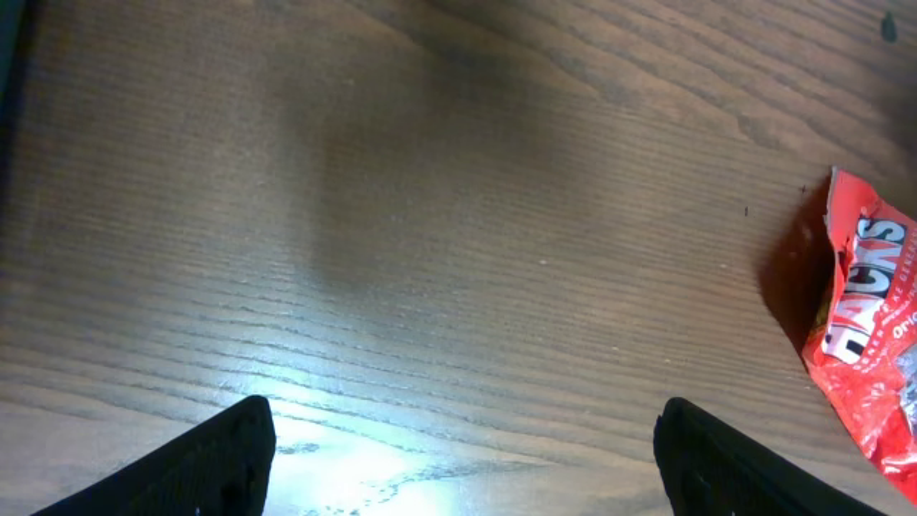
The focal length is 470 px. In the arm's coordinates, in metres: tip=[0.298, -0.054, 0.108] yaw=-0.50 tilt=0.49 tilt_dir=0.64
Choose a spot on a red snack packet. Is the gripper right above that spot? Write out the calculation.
Red snack packet: pixel (857, 353)
Spot straight below the gripper: (401, 329)
Offset right in the picture ~ 0.227 m
Offset up in the picture ~ -0.013 m
Picture right, in the arm's axes = (cos(yaw), sin(yaw)) = (cos(-0.50), sin(-0.50)) = (0.878, -0.479)
Picture up, in the arm's axes = (-sin(yaw), cos(yaw)) = (0.479, 0.878)
Move = offset right * picture right + offset up * picture up = 0.227 * (0.878, -0.479) + (-0.013) * (0.479, 0.878) = (0.193, -0.120) m
Goal = tip + move = (0.298, -0.054) + (0.193, -0.120) = (0.491, -0.174) m
Distance to move = sqrt(0.193**2 + (-0.120)**2) = 0.227 m
Lined up (within 0.02 m)? 0.227 >= 0.02, so no
